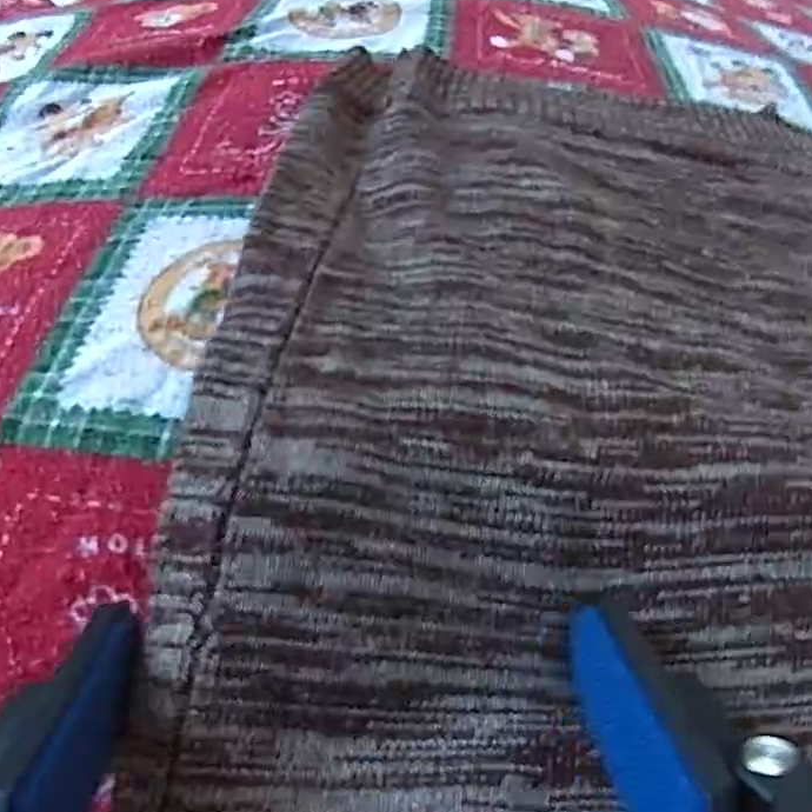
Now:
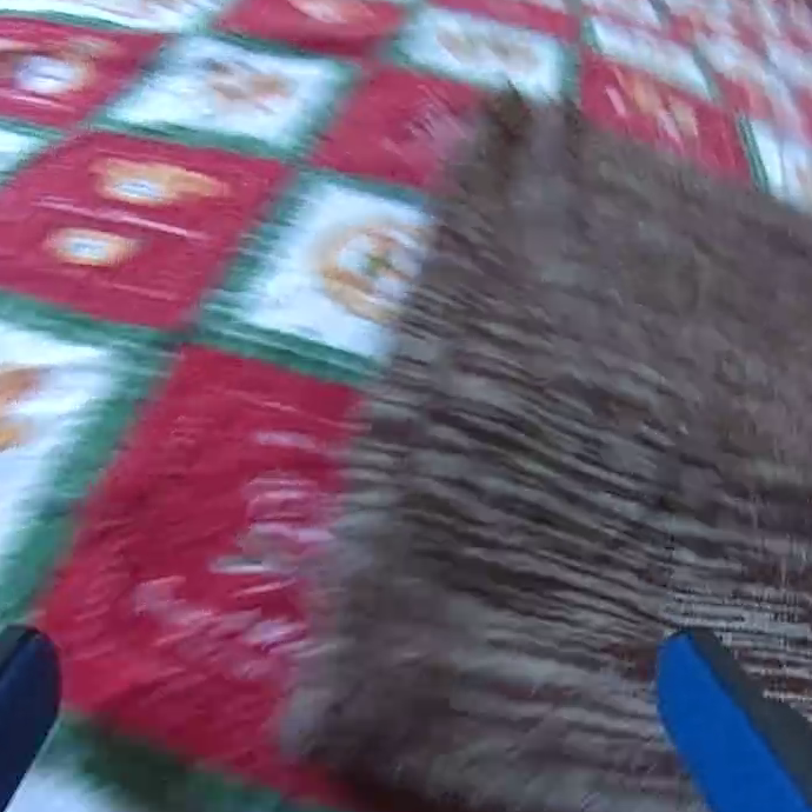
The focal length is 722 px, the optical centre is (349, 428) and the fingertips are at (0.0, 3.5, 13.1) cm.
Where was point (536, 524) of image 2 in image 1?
[392, 619]
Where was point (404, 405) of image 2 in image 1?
[203, 498]
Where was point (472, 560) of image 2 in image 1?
[312, 681]
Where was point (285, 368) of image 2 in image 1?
[103, 455]
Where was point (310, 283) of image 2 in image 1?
[133, 341]
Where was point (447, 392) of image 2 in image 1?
[260, 469]
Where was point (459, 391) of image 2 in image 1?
[276, 464]
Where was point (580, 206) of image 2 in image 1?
[442, 172]
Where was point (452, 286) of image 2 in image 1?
[265, 317]
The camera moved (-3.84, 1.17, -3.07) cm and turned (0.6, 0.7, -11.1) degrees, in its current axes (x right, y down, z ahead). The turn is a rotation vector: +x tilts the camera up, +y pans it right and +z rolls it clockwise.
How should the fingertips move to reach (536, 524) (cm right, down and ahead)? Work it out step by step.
Match in image 1: (392, 619)
Lens distortion: small
Corrected for the turn = (392, 619) rotated by (-0.6, -0.7, 11.1) degrees = (345, 631)
Disparity in x = 345 - 536 = -191 px
Pixels from centre = 345 - 349 = -4 px
Depth = (focal length · move right - pixels from centre · move ahead) / disparity = (722 · (-3.84) - (-4) · (-3.07)) / (-191) = (-2772.48 - 12.28) / (-191) = -2784.76 / (-191) = 14.6 cm
Right of the camera = (x - centre x) · depth / focal length = (536 - 349) · 14.6 / 722 = 3.8 cm
Down from the camera = (y - centre y) · depth / focal length = (524 - 428) · 14.6 / 722 = 1.9 cm
Offset = (right, down, depth) - fingertips = (3.8, 1.9, 14.6) - (0.0, 3.5, 13.1) = (3.8, -1.6, 1.5) cm
Would closing now pinch that exact spot? no
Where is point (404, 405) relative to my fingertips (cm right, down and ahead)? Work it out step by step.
Match in image 1: (203, 498)
Lens distortion: small
Corrected for the turn = (203, 498) rotated by (-0.6, -0.7, 11.1) degrees = (182, 475)
Disparity in x = 182 - 404 = -222 px
Pixels from centre = 182 - 349 = -167 px
Depth = (focal length · move right - pixels from centre · move ahead) / disparity = (722 · (-3.84) - (-167) · (-3.07)) / (-222) = (-2772.48 - 512.69) / (-222) = -3285.17 / (-222) = 14.8 cm
Right of the camera = (x - centre x) · depth / focal length = (404 - 349) · 14.8 / 722 = 1.1 cm
Down from the camera = (y - centre y) · depth / focal length = (405 - 428) · 14.8 / 722 = -0.5 cm
Offset = (right, down, depth) - fingertips = (1.1, -0.5, 14.8) - (0.0, 3.5, 13.1) = (1.1, -4.0, 1.7) cm
Would closing now pinch that exact spot? no
